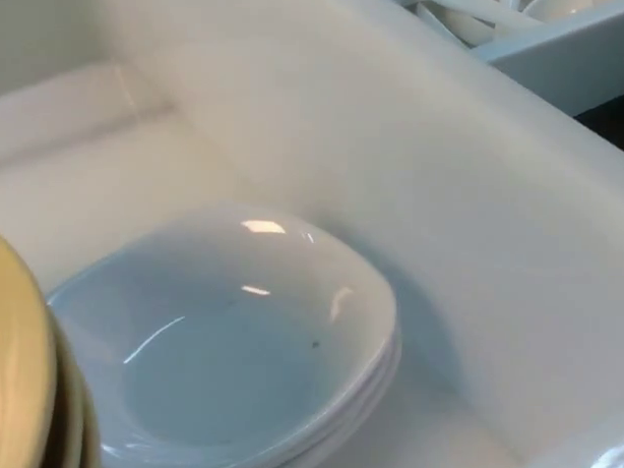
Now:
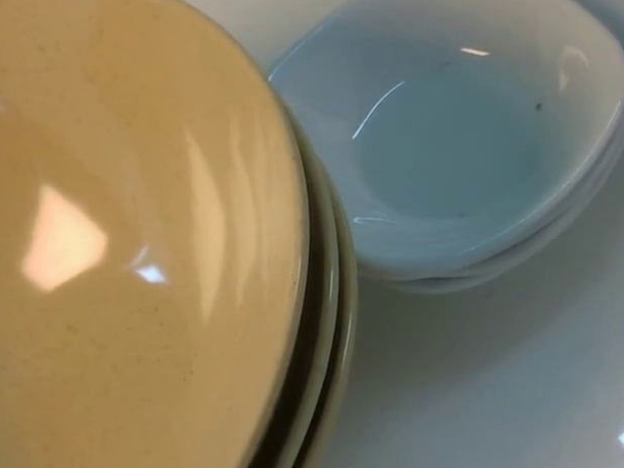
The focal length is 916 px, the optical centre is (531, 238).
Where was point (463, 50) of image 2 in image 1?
[245, 288]
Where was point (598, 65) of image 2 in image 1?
[369, 305]
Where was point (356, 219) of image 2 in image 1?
[112, 441]
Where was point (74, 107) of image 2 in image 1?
out of view
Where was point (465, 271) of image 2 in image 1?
out of view
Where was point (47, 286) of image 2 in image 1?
out of view
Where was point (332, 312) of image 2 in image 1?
out of view
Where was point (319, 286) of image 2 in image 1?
out of view
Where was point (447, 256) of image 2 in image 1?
out of view
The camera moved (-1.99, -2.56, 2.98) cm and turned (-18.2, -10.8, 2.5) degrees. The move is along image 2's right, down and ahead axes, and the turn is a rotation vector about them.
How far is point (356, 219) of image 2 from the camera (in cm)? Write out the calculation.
Same point in image 1: (112, 441)
Lens distortion: small
With the camera's turn undone = (112, 441) rotated by (18.2, 10.8, -2.5) degrees = (316, 155)
Shift in y = 155 - 219 = -64 px
Pixels from centre = 155 - 238 = -83 px
Depth = (focal length · move down - pixels from centre · move ahead) / shift = (916 · (-2.56) - (-83) · 2.98) / (-64) = (-2344.96 - (-247.34)) / (-64) = -2097.62 / (-64) = 32.8 cm
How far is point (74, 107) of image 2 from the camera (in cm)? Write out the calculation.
Same point in image 1: out of view, so can't triangulate
Estimated depth ≈ 29.3 cm
